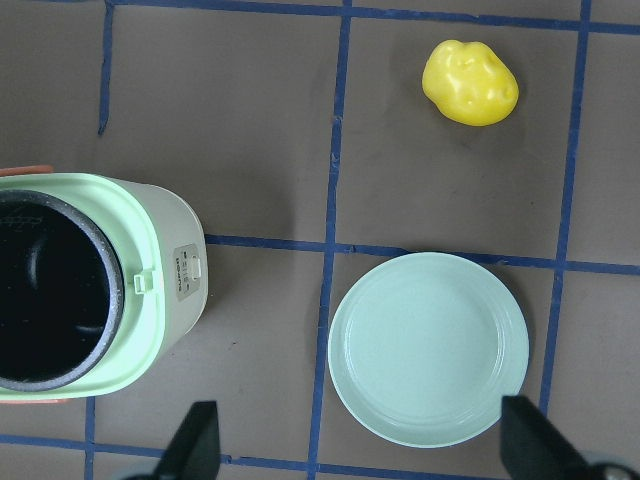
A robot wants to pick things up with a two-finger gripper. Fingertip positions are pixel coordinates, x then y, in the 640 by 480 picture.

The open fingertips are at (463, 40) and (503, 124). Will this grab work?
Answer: Yes

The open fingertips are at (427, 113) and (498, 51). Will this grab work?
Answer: Yes

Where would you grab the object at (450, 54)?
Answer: [[431, 117], [495, 50]]

